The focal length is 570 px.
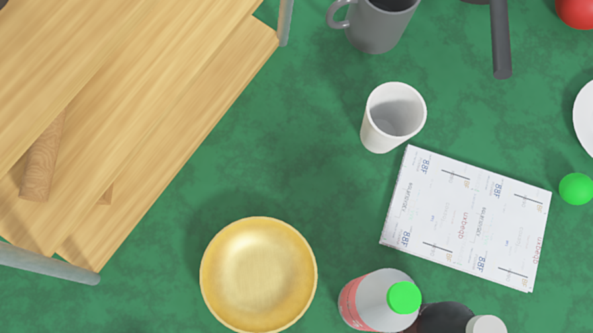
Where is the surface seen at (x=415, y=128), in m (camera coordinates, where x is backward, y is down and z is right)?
(-0.693, -0.047, 0.145)

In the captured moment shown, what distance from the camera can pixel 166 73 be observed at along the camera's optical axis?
56.4 cm

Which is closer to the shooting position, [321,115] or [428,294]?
[428,294]

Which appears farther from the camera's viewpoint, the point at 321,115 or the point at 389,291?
the point at 321,115

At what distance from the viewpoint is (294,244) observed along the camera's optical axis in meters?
0.70

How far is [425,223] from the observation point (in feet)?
2.40

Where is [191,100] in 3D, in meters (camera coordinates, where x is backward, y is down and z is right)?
(-0.744, -0.087, -0.138)

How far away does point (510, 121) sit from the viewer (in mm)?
793

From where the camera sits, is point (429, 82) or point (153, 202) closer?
point (153, 202)

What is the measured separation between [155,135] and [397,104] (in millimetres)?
313

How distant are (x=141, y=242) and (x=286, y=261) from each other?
0.18 m

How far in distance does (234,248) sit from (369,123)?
8.91 inches

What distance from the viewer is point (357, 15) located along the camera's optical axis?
739mm

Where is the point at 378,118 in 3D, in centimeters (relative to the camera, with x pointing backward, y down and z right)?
(-77.2, -6.5, 11.1)

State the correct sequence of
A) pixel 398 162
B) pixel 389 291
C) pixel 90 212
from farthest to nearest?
pixel 398 162 → pixel 90 212 → pixel 389 291

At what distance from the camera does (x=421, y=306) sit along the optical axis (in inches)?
24.57

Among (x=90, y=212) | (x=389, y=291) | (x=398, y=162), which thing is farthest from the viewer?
(x=398, y=162)

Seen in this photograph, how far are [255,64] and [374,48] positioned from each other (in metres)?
0.17

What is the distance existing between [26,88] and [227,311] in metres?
0.40

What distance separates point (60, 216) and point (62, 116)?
0.303 feet

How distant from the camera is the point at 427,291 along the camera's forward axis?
72.0 centimetres

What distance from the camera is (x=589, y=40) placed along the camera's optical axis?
2.752 feet

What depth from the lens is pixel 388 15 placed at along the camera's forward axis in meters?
0.70
